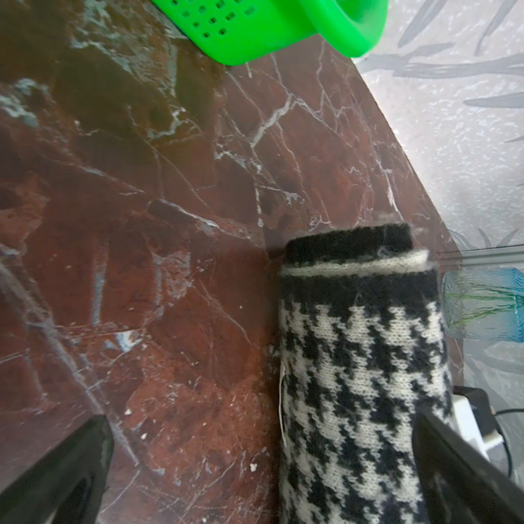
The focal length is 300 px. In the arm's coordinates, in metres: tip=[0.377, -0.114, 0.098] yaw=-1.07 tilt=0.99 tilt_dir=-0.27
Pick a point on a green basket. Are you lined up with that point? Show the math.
Green basket: pixel (237, 27)
Going straight down, the gripper lands at: (139, 387)
Error right in the image ≈ 0.021 m
Error up in the image ≈ 0.181 m
Image right, in the arm's axes = (cos(yaw), sin(yaw)) = (cos(-1.07), sin(-1.07)) = (0.480, -0.877)
Image up, in the arm's axes = (-sin(yaw), cos(yaw)) = (0.877, 0.480)
Move = error right × image right + error up × image up = 0.021 × (0.480, -0.877) + 0.181 × (0.877, 0.480) = (0.169, 0.068) m
New position = tip + move = (0.377, -0.114) + (0.169, 0.068) = (0.546, -0.046) m
Distance to move = √(0.169² + 0.068²) = 0.182 m
Lined up (within 0.02 m)? 0.182 ≥ 0.02, so no
